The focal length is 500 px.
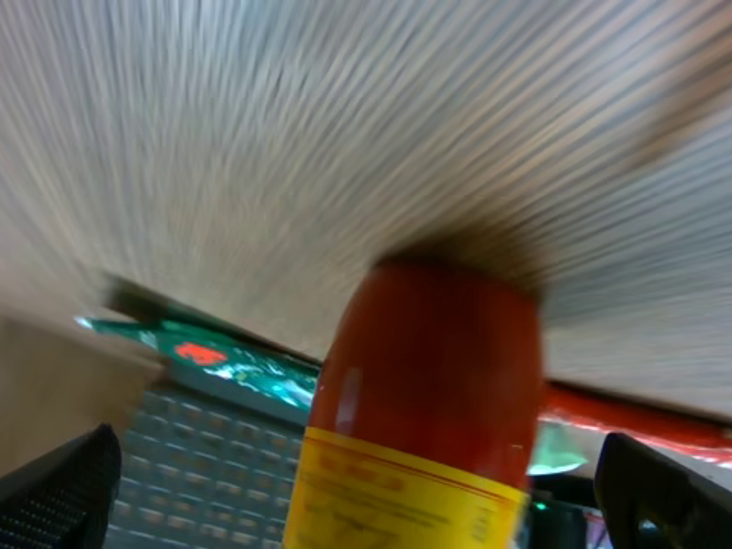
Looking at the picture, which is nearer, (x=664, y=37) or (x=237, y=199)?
(x=664, y=37)

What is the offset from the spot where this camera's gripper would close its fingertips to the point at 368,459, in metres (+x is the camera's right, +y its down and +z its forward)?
(0.002, 0.008, 0.019)

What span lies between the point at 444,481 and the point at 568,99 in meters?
0.082

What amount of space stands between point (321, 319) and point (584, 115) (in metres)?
0.162

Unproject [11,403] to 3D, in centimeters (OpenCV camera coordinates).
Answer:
(-61.3, 22.3, 83.7)

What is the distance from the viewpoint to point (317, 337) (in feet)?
0.844

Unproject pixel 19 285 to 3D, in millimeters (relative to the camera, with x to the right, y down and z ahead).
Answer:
(-292, 10, 408)

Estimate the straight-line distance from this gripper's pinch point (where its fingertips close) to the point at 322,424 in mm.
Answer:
34

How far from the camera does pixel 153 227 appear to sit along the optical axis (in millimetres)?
173

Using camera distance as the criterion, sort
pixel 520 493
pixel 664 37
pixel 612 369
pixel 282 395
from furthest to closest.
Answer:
pixel 282 395 → pixel 612 369 → pixel 520 493 → pixel 664 37

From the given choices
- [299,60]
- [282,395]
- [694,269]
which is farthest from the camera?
[282,395]

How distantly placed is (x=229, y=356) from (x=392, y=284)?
0.727 ft

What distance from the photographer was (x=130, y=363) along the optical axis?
0.922m

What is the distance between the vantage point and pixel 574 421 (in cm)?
20.4

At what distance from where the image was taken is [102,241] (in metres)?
0.205

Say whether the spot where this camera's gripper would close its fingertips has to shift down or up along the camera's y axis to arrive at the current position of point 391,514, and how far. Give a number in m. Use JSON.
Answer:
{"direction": "down", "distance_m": 0.018}

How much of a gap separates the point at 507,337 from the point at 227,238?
0.092 m

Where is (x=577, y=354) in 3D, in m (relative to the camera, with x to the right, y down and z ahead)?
(0.071, 0.027, 0.167)

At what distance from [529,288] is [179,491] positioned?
52.1 cm

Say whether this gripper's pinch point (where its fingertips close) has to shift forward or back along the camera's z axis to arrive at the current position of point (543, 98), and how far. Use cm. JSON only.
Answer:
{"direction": "back", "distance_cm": 2.4}

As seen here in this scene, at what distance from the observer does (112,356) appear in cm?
89.3

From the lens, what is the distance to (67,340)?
890 mm

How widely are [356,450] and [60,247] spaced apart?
200 mm

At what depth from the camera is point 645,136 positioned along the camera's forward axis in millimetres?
72

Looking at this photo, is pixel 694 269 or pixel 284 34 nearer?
pixel 284 34

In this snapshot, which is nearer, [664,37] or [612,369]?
[664,37]

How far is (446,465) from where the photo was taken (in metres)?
0.110
